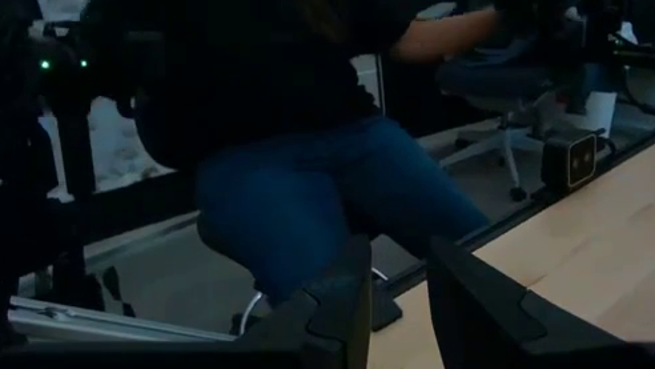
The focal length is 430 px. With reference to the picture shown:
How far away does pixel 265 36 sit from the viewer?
2.044 ft

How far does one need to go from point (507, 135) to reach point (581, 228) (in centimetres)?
187.5

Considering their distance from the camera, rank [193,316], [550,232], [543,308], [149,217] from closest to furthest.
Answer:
[543,308]
[550,232]
[193,316]
[149,217]

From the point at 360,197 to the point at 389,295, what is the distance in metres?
0.369

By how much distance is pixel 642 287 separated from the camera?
285 millimetres

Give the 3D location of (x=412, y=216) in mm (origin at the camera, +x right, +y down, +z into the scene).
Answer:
(131, 49, 664)

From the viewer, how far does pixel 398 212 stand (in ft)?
2.194

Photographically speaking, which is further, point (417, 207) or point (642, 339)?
point (417, 207)

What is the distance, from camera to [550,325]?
61 mm

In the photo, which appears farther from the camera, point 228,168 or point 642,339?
point 228,168

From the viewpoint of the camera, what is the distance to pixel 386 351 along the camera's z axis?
280 mm

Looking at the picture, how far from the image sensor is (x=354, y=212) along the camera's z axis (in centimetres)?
69.7

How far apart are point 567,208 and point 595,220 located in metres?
0.028

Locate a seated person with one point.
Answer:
(277, 96)

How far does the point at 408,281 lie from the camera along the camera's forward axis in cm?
33.3

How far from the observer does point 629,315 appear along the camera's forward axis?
0.877 ft

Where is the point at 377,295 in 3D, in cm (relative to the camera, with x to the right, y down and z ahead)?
(3.7, 8.1, 31.7)
